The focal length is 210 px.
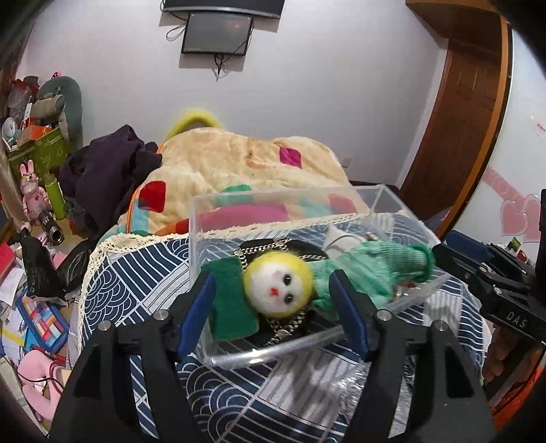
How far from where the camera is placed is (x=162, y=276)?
0.207 m

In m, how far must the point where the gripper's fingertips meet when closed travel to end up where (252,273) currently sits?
0.015

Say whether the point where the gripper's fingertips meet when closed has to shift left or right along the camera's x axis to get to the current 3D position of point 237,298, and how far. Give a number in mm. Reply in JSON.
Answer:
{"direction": "left", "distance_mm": 26}

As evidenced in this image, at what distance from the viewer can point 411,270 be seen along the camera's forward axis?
0.134 meters

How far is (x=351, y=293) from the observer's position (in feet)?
0.295

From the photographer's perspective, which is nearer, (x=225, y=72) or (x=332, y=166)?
(x=332, y=166)

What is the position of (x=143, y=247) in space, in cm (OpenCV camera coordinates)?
(-16.7, 3.5, 23.1)

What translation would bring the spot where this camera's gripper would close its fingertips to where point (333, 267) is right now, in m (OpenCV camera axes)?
(0.043, -0.001, 0.014)

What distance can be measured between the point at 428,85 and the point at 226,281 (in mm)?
2549

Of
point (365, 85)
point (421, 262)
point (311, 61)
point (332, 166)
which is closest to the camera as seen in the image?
point (421, 262)

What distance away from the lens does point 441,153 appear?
151.8 cm

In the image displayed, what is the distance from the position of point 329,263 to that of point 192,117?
1395mm

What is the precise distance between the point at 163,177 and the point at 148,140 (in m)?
1.010

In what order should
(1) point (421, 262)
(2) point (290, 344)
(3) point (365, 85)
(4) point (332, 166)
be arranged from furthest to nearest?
1. (3) point (365, 85)
2. (4) point (332, 166)
3. (1) point (421, 262)
4. (2) point (290, 344)

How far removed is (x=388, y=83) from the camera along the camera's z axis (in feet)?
4.417

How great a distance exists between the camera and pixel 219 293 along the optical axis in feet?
0.475

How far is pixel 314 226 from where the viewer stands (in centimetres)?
29.3

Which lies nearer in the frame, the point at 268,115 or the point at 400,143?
the point at 268,115

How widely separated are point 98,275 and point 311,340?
0.255m

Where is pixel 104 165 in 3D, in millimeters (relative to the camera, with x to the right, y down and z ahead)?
(-454, -150, 415)

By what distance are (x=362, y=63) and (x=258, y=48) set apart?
0.835 m

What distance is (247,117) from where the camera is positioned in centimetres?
133.5

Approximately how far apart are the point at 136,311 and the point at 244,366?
123mm

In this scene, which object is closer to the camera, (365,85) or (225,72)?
(225,72)

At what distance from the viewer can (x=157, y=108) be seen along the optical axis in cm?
108.9

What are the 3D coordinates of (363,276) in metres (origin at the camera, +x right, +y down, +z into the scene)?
(0.060, 0.037, 0.127)

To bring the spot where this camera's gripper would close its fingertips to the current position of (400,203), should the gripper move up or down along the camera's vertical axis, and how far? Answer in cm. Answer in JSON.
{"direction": "up", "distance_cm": 5.8}
